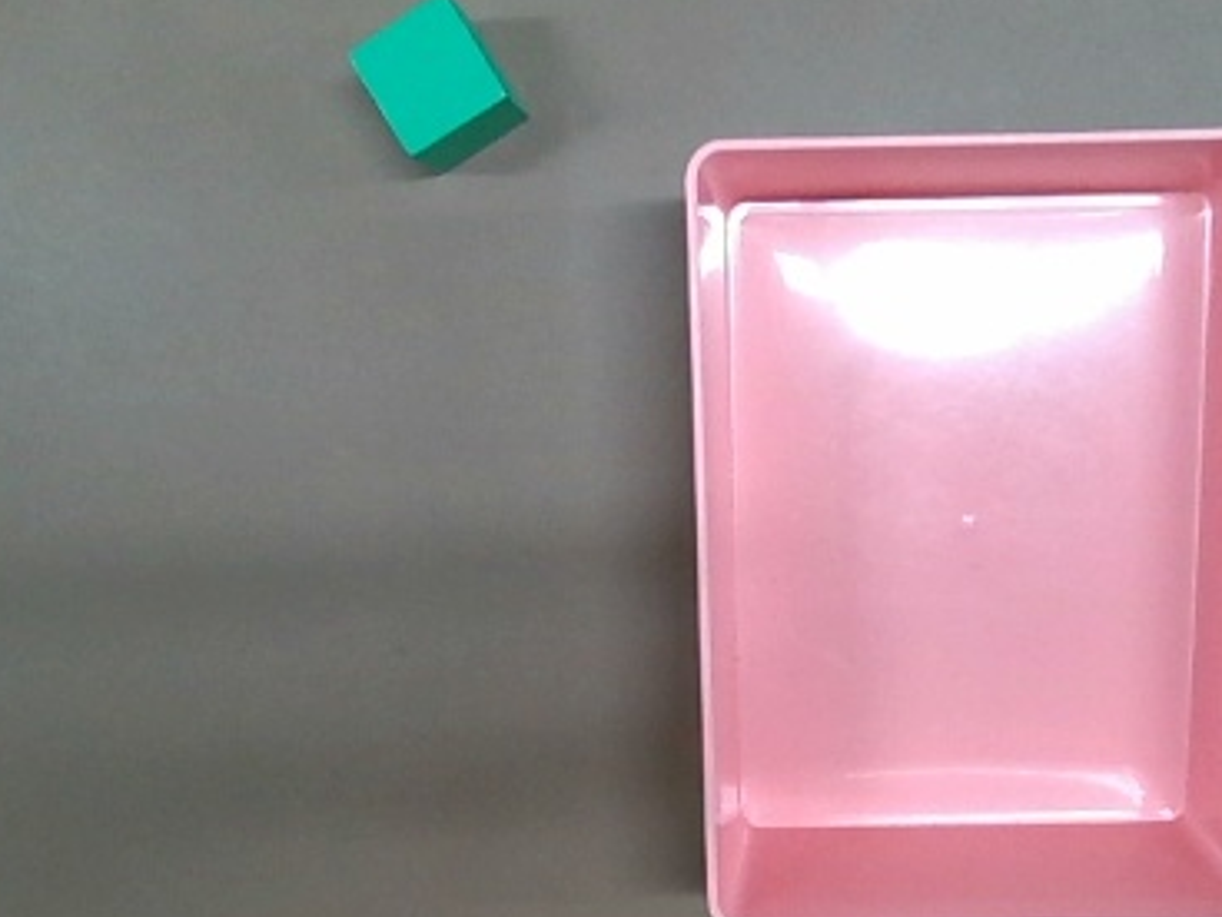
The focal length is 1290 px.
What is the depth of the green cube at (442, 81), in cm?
53.4
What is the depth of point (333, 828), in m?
0.648
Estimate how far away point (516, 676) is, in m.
0.629
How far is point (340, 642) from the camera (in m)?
0.627
